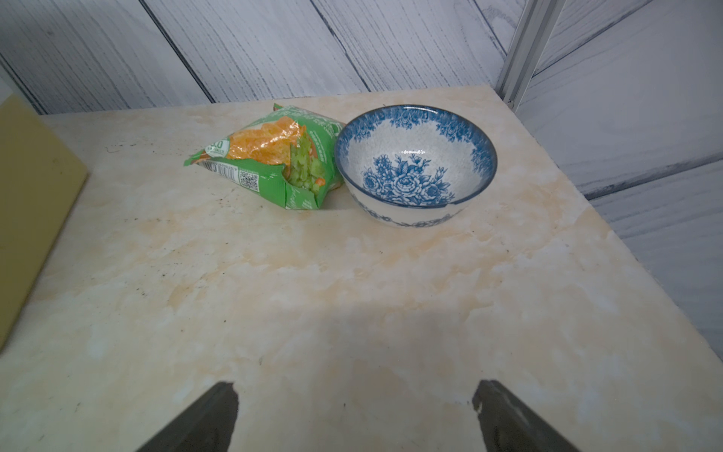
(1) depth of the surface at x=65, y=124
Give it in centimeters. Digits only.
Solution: 31.3
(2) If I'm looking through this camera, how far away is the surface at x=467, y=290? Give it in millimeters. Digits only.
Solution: 182
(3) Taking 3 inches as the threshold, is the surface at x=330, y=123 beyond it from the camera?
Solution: yes
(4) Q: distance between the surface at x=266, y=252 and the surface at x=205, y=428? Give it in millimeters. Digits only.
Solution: 139
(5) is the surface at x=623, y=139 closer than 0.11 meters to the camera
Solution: no
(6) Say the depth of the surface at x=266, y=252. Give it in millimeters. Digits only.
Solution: 202
